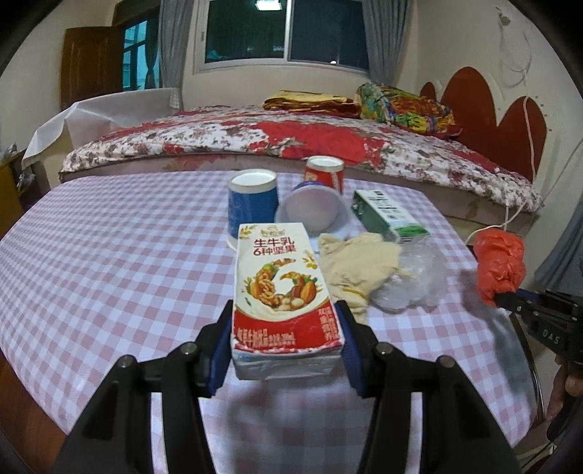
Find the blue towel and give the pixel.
No blue towel visible.
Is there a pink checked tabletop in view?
Yes.
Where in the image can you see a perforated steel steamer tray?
Perforated steel steamer tray not found.
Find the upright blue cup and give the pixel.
(250, 204)
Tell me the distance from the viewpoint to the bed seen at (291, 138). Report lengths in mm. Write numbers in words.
Four hundred eighty-one millimetres.
